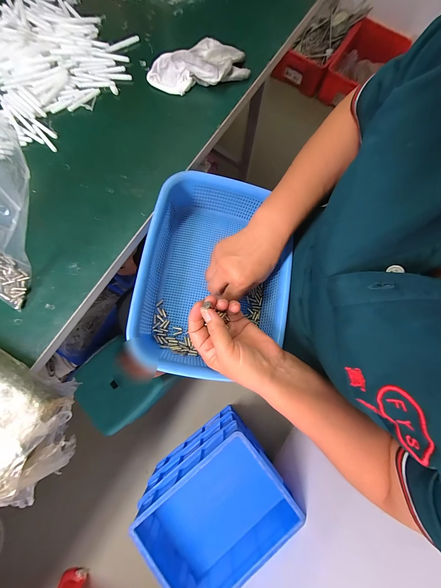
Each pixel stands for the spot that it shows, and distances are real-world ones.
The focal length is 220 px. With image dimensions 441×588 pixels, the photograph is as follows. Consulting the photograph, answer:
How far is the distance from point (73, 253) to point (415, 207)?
37.9 centimetres

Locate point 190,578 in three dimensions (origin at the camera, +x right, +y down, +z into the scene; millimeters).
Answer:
(-89, 834, 650)

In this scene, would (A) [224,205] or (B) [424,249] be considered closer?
(B) [424,249]

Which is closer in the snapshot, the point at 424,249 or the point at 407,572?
the point at 424,249

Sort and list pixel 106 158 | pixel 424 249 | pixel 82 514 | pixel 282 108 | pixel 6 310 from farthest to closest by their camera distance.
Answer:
pixel 282 108 > pixel 82 514 > pixel 106 158 > pixel 6 310 > pixel 424 249

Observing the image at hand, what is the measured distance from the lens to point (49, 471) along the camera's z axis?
0.262 meters

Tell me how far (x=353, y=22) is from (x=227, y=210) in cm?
150.6

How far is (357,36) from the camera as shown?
1.111 metres

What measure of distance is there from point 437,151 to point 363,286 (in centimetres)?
10.2

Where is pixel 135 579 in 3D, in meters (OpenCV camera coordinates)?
(-0.341, 1.152, 0.894)

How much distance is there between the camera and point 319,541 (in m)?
0.543

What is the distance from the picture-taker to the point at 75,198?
12.79 inches

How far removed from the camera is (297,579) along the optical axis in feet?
1.651

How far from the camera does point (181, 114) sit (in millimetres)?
354

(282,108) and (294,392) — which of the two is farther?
(282,108)

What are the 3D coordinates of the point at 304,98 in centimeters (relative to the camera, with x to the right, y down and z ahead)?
(48.9, -113.5, 128.7)

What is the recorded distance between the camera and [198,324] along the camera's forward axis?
0.281m

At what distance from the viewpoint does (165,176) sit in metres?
0.329

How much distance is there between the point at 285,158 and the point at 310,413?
1743 millimetres

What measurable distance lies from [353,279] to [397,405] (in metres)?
0.090

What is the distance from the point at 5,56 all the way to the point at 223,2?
1.242ft

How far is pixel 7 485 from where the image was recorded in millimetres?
231

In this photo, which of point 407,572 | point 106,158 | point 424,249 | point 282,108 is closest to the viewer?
point 424,249
